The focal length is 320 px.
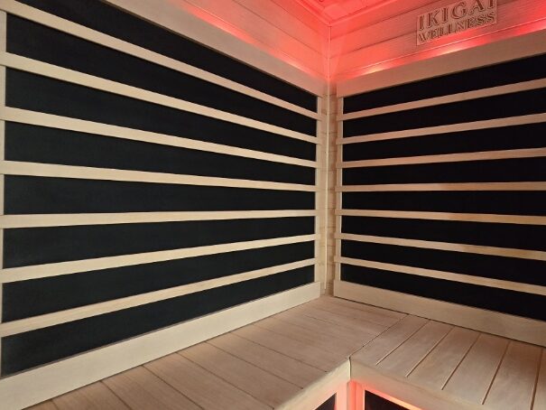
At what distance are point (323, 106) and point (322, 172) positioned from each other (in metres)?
0.46

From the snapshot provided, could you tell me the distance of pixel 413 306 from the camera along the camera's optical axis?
1.83 m

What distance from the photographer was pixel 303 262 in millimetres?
2062

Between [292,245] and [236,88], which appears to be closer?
[236,88]

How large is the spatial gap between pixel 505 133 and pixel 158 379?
1.87 meters

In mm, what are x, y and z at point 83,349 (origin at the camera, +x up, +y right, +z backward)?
(-504, -659, -1132)

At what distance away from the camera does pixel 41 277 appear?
1032 mm

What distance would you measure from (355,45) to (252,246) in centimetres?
151

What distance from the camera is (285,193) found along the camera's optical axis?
1948mm

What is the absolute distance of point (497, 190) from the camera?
61.7 inches

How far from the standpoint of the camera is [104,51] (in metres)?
1.16

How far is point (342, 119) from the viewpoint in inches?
83.9

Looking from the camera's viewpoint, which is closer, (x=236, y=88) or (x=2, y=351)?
(x=2, y=351)

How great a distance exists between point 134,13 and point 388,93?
1.43m

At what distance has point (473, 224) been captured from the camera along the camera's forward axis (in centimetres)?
166

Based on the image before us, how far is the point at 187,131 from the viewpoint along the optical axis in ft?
4.64

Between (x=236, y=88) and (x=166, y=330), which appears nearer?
(x=166, y=330)

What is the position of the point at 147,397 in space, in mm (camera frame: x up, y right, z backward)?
(-627, -408, -1056)

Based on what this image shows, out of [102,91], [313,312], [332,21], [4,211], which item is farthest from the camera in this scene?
[332,21]

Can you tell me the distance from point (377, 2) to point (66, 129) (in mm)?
1923

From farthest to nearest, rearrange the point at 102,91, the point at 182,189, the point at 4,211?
the point at 182,189 → the point at 102,91 → the point at 4,211

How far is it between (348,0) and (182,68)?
129 cm

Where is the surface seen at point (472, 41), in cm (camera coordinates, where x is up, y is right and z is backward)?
(87, 106, -170)
